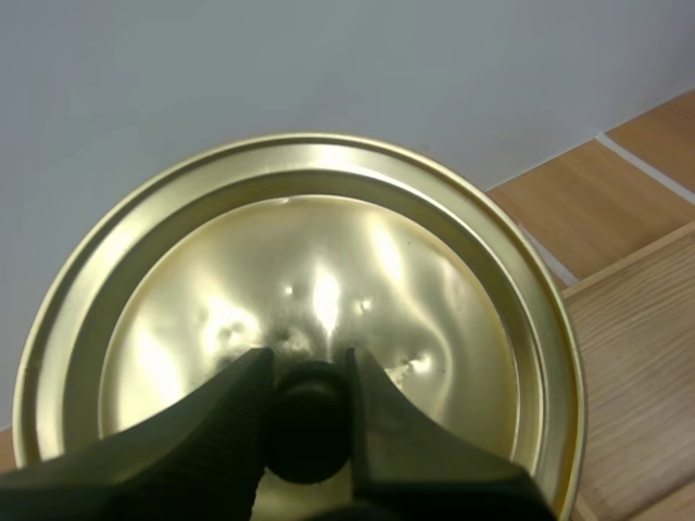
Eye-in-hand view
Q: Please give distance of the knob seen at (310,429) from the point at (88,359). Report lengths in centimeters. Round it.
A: 8
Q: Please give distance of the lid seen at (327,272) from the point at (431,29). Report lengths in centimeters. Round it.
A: 24
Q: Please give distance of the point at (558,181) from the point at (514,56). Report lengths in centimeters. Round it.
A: 17
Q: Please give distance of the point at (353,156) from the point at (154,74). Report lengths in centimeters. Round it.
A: 17
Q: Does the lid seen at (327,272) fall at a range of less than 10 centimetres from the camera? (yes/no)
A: No.
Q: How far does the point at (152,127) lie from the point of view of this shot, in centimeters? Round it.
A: 26
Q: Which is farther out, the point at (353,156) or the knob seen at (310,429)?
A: point at (353,156)
